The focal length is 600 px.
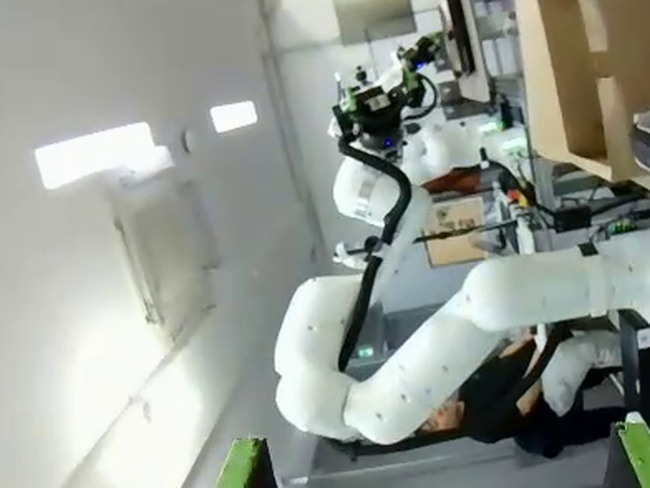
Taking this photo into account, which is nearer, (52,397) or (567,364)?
(52,397)

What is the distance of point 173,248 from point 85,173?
805 millimetres

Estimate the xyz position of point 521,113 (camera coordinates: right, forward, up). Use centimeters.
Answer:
(76.5, 227.4, 52.6)

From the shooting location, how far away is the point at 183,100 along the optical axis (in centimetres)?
384.8

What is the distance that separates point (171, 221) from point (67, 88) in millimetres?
1033

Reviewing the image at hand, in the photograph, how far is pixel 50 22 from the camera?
97.35 inches

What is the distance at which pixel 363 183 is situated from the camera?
1041 mm

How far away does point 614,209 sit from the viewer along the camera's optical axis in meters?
2.30

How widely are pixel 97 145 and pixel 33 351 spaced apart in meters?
1.12

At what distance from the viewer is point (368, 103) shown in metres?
0.96

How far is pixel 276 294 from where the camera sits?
4862 mm

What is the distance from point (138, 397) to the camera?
2590mm

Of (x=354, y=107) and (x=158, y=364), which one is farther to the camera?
(x=158, y=364)

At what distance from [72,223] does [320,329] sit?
5.905 feet

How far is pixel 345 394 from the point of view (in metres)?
0.94

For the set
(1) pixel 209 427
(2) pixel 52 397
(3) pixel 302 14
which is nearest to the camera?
(2) pixel 52 397

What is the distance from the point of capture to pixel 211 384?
10.935ft

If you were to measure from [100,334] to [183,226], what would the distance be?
1.14m

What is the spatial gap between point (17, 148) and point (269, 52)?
444.7 cm

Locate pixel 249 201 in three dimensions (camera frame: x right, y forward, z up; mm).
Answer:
(-590, 4692, 330)

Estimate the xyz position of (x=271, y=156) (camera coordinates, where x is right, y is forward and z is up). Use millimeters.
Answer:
(-506, 5569, 805)

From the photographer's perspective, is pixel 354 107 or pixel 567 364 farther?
pixel 567 364

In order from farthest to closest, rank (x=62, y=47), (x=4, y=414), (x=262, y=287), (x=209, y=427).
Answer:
(x=262, y=287) > (x=209, y=427) > (x=62, y=47) > (x=4, y=414)
